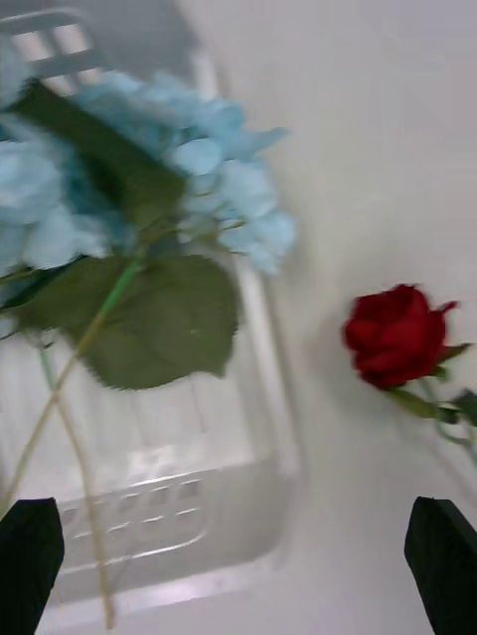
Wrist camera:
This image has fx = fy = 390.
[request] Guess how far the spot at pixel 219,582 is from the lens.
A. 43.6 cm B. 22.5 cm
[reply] B. 22.5 cm
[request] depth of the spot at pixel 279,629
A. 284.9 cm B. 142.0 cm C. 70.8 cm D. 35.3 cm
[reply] D. 35.3 cm
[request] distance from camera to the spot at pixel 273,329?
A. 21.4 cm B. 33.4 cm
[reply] B. 33.4 cm
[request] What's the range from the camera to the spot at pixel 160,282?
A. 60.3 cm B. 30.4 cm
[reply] B. 30.4 cm
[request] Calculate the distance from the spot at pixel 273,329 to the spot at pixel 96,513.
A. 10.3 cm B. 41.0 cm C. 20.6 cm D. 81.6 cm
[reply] C. 20.6 cm
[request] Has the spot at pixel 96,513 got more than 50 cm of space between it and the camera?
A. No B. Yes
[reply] A. No
